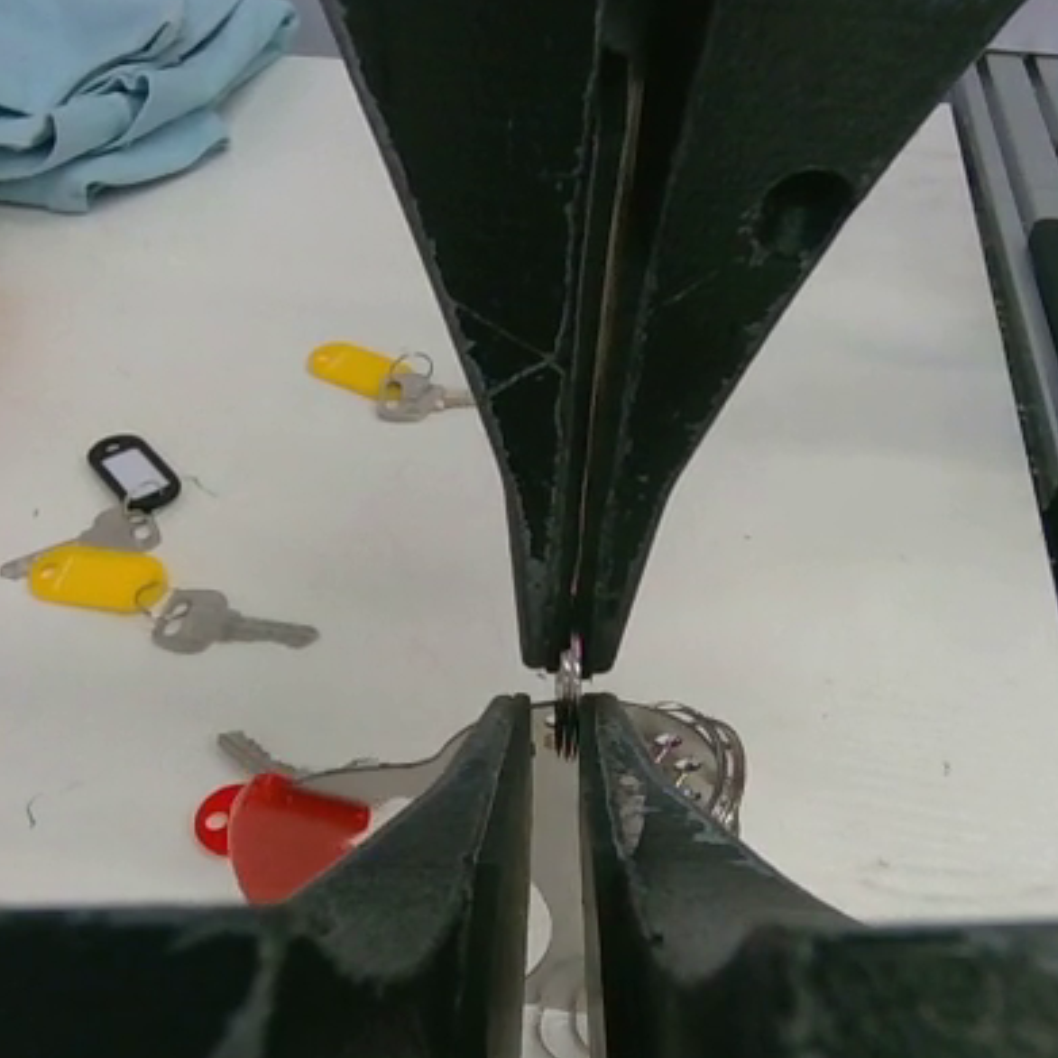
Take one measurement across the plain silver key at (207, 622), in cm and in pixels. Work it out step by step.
True span ≈ 4.6 cm
Endpoints: (155, 622), (296, 622)
Span in pixels = 296 - 155 = 141 px
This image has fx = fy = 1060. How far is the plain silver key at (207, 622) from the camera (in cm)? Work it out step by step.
Distance from the camera = focal length · true span / span in pixels = 1060 · 4.6 / 141 = 34.6 cm
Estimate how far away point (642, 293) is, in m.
0.094
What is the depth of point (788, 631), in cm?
34.6
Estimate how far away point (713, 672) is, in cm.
33.5
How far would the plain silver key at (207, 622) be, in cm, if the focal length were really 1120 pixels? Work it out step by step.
Distance from the camera = focal length · true span / span in pixels = 1120 · 4.6 / 141 = 36.5 cm
